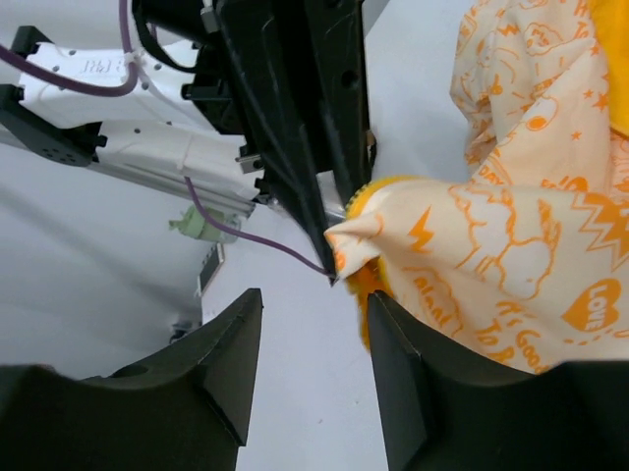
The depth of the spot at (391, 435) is 104 mm.
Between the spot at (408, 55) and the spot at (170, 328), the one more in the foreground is the spot at (408, 55).
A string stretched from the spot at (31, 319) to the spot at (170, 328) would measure 407 mm.
